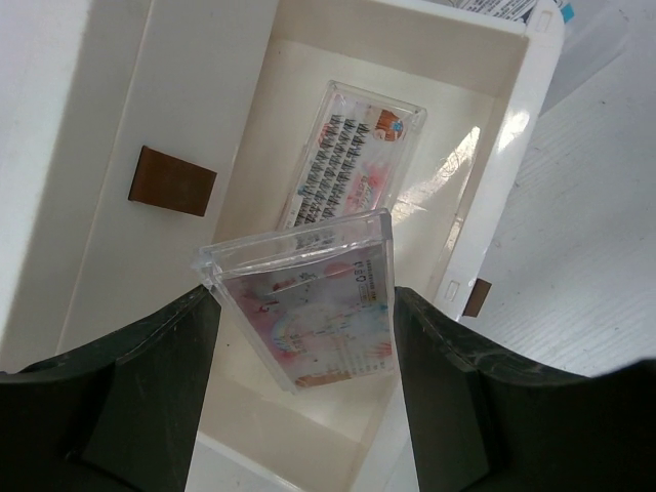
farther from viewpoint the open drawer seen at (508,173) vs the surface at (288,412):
surface at (288,412)
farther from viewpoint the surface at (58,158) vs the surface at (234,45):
surface at (234,45)
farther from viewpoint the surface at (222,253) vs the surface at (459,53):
surface at (459,53)
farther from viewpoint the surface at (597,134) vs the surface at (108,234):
surface at (597,134)
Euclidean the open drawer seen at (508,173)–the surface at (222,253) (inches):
5
